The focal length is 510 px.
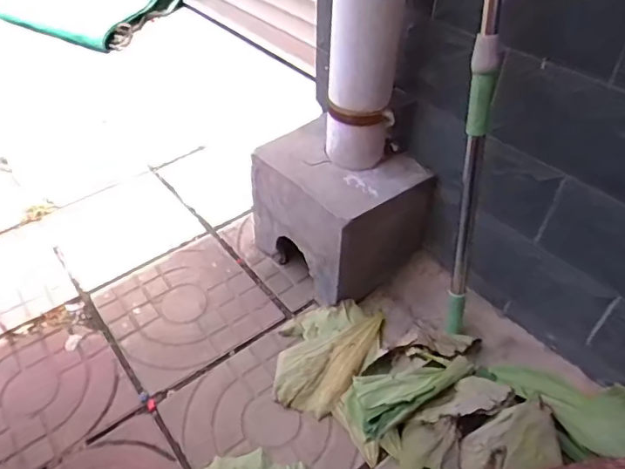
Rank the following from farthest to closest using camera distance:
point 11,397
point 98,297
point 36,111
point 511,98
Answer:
point 36,111 > point 98,297 > point 11,397 > point 511,98

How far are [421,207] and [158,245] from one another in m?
0.568

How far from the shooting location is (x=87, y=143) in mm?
1322

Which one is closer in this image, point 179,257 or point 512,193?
point 512,193

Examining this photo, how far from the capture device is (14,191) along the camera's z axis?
1.206m

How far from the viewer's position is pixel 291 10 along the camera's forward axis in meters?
1.365

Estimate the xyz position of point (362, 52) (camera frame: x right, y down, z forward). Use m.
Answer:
(0.071, -0.263, 0.735)

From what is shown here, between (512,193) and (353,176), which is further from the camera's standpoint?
(353,176)

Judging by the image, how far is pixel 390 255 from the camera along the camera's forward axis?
0.885 m

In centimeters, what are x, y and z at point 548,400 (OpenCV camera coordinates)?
(37.6, 26.5, 83.0)

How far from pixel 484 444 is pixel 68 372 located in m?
0.691

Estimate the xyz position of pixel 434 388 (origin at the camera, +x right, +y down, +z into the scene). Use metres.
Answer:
(0.183, 0.232, 0.775)

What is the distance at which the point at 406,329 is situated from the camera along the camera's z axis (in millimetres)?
905

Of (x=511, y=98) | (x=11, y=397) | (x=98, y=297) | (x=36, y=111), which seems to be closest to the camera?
(x=511, y=98)

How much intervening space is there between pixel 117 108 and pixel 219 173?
484mm

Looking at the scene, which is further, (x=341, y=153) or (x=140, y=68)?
(x=140, y=68)

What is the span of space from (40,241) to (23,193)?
7.62 inches

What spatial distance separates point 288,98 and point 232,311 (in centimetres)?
58.7

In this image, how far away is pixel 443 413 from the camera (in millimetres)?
753

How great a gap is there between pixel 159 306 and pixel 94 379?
173mm

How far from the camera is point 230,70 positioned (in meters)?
1.460

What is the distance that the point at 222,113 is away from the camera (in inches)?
52.62

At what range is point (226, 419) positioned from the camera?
80.6 centimetres
